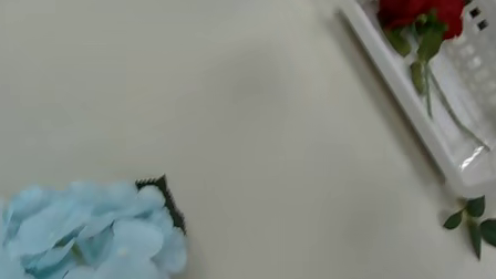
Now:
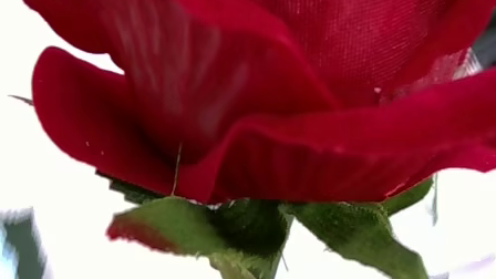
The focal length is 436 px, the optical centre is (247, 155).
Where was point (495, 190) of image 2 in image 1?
out of view
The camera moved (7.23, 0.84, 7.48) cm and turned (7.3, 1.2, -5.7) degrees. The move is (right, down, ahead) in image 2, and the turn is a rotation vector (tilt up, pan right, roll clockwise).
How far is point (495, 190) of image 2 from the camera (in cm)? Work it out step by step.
In image 1: out of view, so can't triangulate
Depth by eye ≈ 67.6 cm
